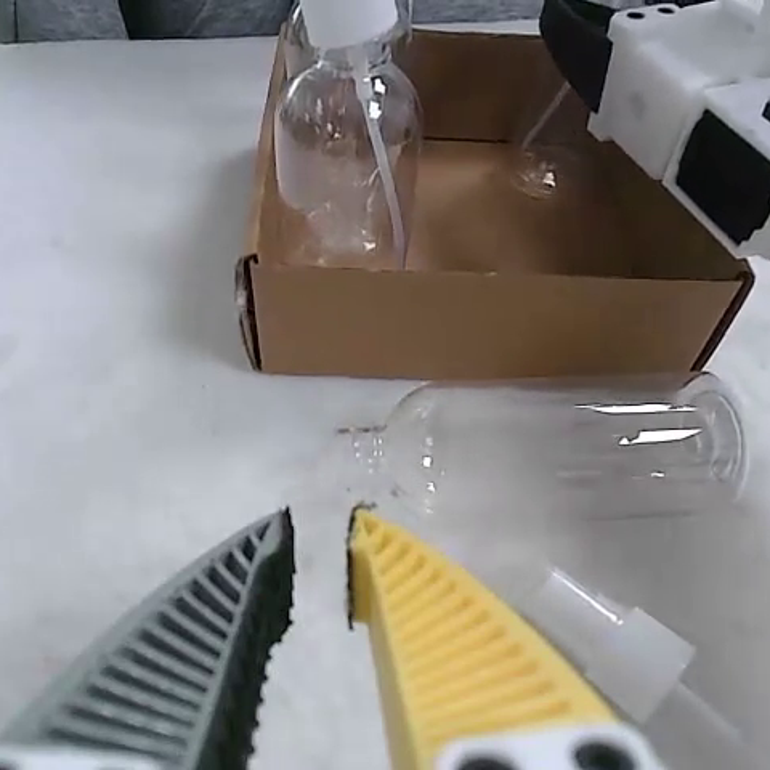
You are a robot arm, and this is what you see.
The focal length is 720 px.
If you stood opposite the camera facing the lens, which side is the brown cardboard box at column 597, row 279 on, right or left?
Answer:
Left
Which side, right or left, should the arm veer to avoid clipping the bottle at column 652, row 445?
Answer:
Left
